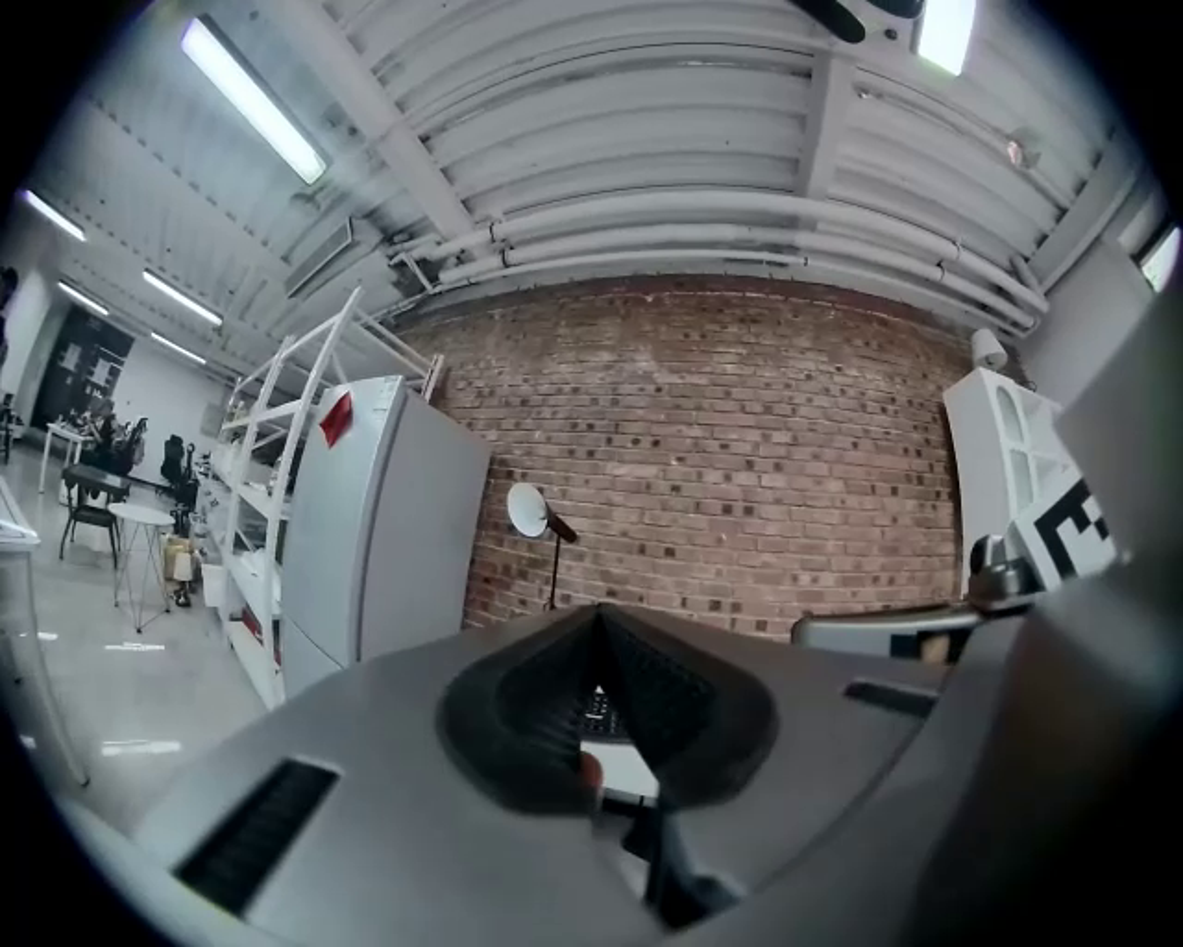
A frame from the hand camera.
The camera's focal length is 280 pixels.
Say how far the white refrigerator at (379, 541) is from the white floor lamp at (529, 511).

43.8cm

